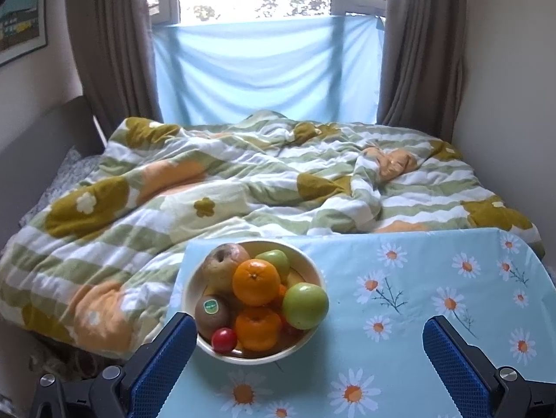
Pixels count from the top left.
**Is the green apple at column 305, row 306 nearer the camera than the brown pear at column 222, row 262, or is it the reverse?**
the green apple

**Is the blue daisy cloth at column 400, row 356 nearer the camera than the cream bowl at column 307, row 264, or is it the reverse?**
the blue daisy cloth

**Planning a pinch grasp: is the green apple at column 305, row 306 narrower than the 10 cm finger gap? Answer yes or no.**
yes

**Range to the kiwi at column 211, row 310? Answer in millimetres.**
~318 mm

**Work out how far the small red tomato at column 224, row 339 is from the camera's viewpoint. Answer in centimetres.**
~29.1 cm

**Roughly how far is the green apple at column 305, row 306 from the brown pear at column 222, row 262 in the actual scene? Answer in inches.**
~5.1 in

